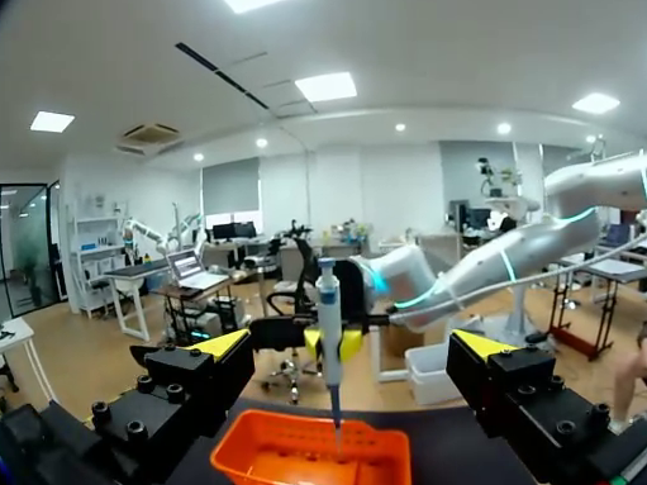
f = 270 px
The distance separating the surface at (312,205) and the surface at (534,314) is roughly 4126 mm.
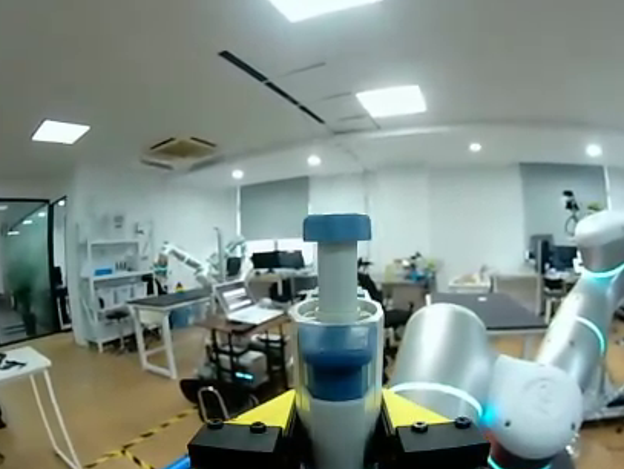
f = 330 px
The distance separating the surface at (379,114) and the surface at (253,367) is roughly 2742 mm.
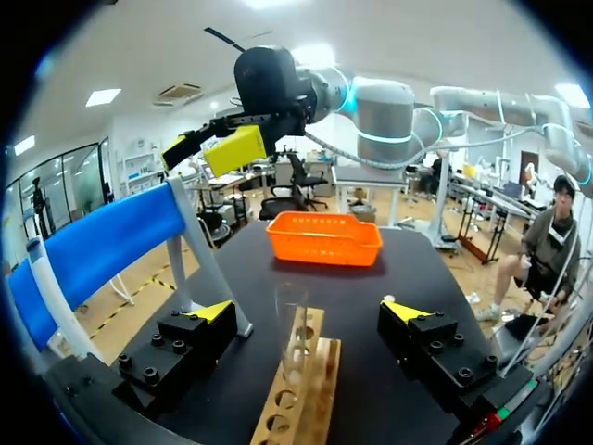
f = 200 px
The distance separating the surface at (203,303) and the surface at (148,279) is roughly 1888 mm.
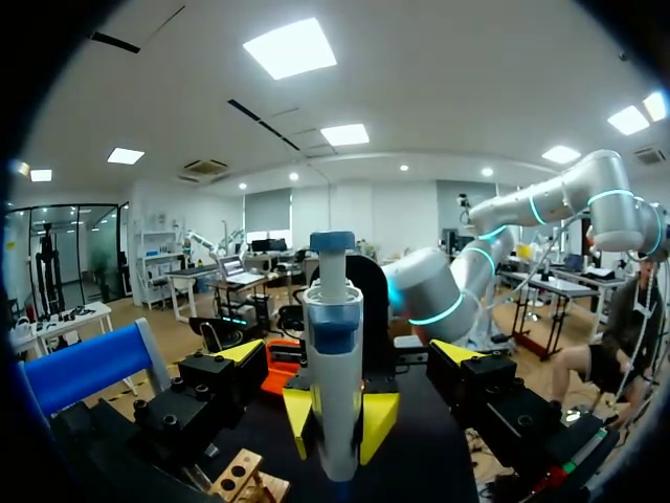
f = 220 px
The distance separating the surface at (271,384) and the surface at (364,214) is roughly 4955 mm.
